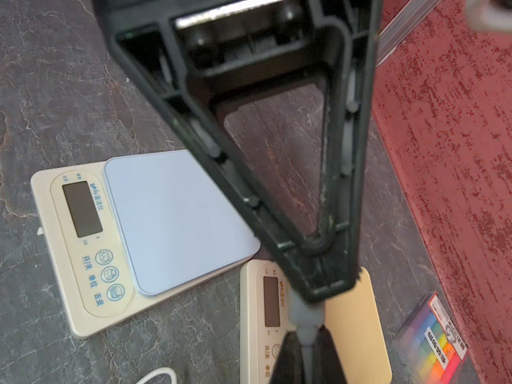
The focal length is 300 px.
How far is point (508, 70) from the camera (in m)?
0.505
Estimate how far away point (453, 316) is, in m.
0.542
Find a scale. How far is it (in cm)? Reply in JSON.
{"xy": [143, 228], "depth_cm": 27.1}
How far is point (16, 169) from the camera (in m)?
0.265
